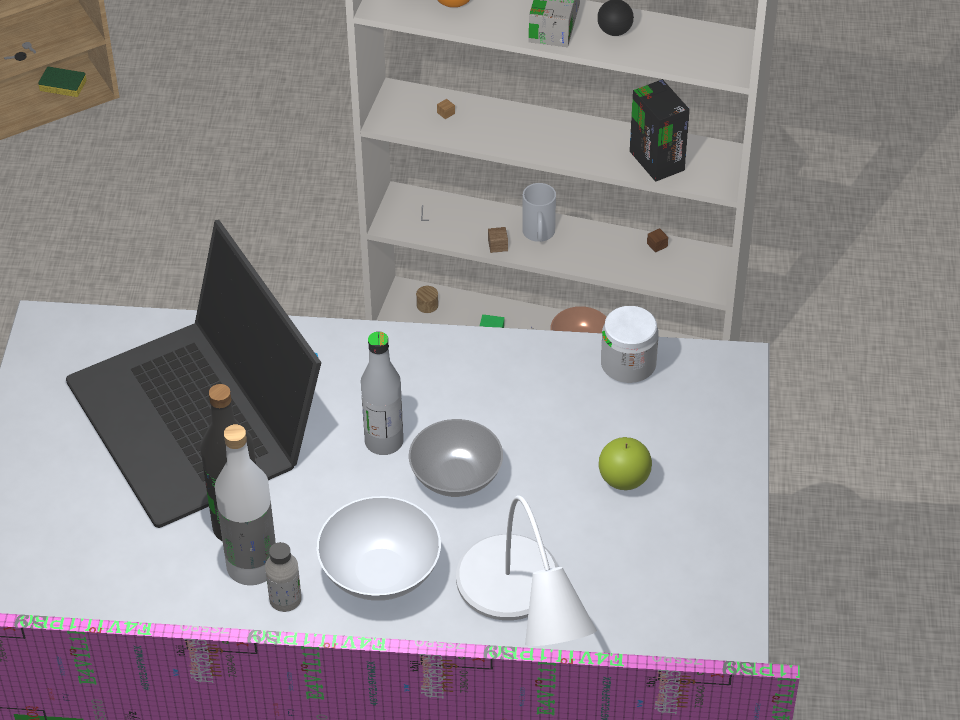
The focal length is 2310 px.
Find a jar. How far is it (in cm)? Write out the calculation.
Location: (629, 344)
Edge pixels: (627, 382), (632, 306)
Apparent span = √((632 − 627)² + (382 − 306)²) = 76 px
True span ≈ 11.9 cm
Distance from the camera = focal length × true span / apparent span = 2310 × 11.9 / 76 = 361.7 cm
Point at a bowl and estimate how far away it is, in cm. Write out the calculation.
Location: (455, 457)
Edge pixels: (409, 458), (502, 458)
Apparent span = 502 − 409 = 93 px
True span ≈ 14.0 cm
Distance from the camera = focal length × true span / apparent span = 2310 × 14.0 / 93 = 347.7 cm
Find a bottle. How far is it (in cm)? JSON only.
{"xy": [283, 578], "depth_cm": 328.7}
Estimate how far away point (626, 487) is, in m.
3.458
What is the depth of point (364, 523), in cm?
341.9
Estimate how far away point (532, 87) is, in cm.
545.4
